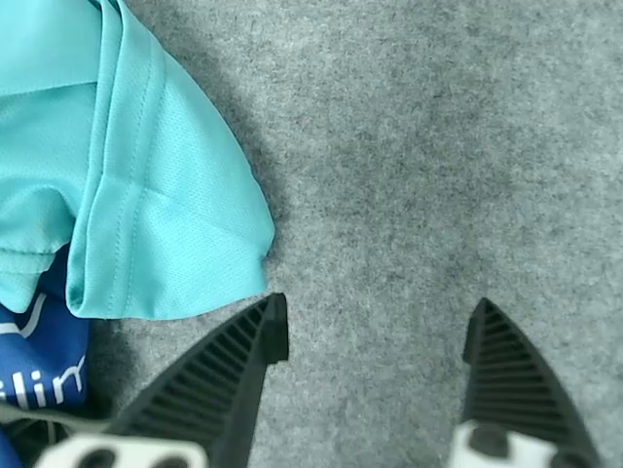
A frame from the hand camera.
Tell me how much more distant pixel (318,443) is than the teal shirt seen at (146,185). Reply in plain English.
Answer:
The camera's distance to pixel (318,443) is greater than its distance to the teal shirt seen at (146,185) by 38 mm.
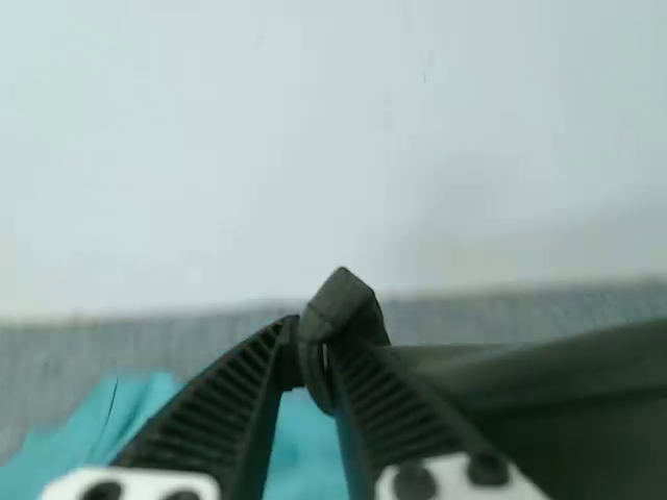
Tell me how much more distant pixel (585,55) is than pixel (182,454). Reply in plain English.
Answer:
The camera's distance to pixel (585,55) is greater than its distance to pixel (182,454) by 214 mm.
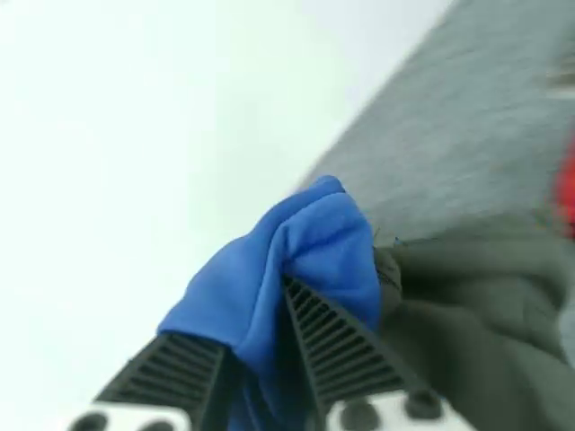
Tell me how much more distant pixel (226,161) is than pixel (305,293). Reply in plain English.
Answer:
The camera's distance to pixel (226,161) is greater than its distance to pixel (305,293) by 328 mm.
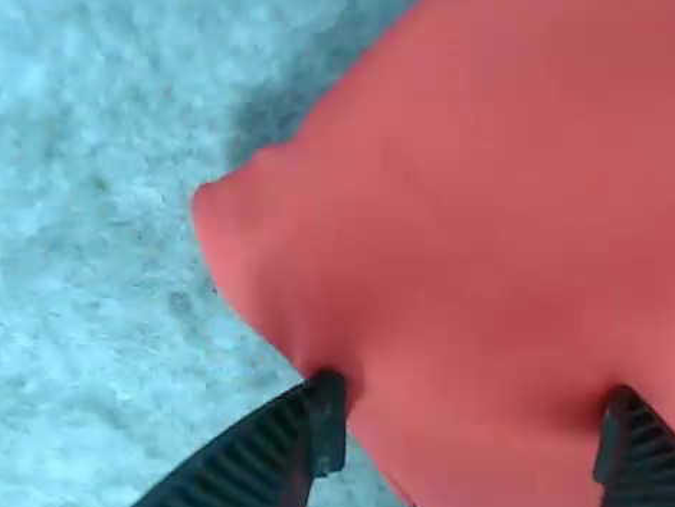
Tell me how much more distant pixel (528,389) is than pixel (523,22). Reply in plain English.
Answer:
The camera's distance to pixel (528,389) is greater than its distance to pixel (523,22) by 21 mm.
